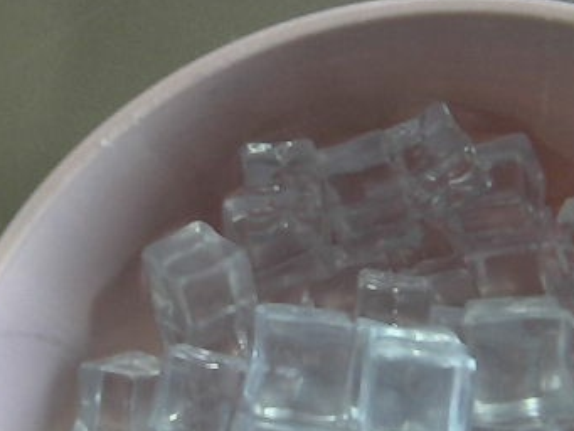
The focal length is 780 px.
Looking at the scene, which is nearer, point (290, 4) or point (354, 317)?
point (354, 317)

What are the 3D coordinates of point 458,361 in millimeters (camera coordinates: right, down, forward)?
(35, 30, 163)

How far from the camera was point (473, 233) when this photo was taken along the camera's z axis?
0.198 metres

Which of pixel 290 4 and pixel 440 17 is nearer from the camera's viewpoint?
pixel 440 17

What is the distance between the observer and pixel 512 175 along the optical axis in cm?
19.6

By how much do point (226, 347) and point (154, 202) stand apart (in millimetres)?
38

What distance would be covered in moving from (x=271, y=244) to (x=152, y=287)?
0.032m

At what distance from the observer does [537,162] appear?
0.642 ft

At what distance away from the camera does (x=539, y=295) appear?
19.8 centimetres

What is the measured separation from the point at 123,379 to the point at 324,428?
5.0 cm

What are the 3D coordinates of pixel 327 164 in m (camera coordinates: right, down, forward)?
(0.010, -0.013, 0.192)

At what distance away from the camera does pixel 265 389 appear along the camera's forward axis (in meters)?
0.176

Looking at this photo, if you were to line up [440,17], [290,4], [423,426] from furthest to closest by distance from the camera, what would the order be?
1. [290,4]
2. [423,426]
3. [440,17]

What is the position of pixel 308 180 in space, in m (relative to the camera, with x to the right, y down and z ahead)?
(0.005, -0.008, 0.192)

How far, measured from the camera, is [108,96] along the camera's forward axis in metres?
0.236

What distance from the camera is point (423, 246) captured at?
0.199 metres

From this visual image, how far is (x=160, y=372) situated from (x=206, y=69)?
0.264 feet

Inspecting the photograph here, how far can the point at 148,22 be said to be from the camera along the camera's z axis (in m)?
0.236

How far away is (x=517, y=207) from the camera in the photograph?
197 millimetres

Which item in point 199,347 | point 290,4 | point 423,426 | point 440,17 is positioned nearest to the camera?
point 440,17

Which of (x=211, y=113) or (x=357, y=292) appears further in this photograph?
(x=357, y=292)

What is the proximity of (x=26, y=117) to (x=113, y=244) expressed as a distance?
0.079 metres

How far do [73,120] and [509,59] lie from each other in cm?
13.5
